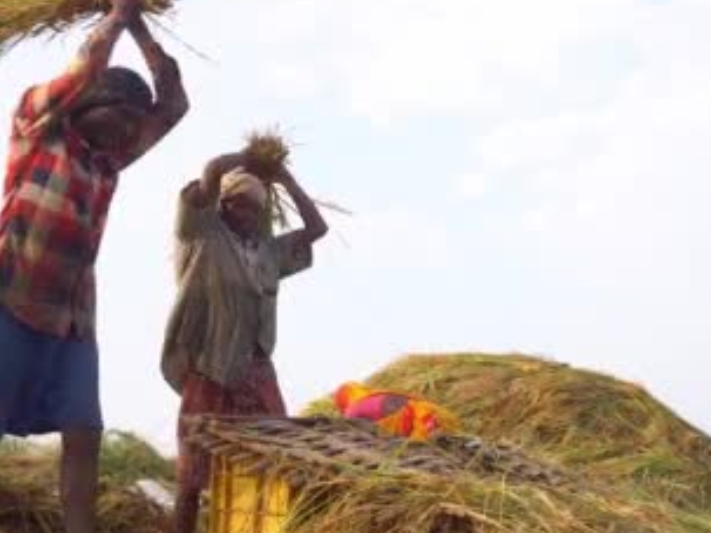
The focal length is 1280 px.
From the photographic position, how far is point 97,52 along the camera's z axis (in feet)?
13.0

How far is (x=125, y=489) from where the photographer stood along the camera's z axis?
5182 mm

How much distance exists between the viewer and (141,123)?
4206 mm

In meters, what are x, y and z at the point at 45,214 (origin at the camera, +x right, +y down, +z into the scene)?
(-0.93, -0.16, 3.99)

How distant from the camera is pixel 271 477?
3.98 meters

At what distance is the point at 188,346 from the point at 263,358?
0.33m

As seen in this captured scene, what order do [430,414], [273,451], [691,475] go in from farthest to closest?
[691,475] > [430,414] > [273,451]

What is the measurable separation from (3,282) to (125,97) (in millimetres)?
703

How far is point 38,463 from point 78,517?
1239mm

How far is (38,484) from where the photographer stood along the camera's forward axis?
16.2ft

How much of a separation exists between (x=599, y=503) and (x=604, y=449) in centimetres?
393

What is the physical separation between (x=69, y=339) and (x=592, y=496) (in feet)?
5.47

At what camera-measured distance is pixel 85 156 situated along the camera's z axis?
4125mm

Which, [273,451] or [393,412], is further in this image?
[393,412]

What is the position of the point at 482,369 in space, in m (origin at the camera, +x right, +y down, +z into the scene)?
(0.81, 0.66, 8.20)

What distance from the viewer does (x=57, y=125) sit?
4061 mm

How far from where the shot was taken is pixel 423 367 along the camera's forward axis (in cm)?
846

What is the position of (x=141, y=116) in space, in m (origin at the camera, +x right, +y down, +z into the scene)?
(-0.68, -0.48, 4.19)

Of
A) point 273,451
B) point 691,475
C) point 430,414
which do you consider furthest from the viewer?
point 691,475

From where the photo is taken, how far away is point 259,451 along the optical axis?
3983 millimetres

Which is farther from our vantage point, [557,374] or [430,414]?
[557,374]

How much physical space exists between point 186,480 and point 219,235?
0.88m
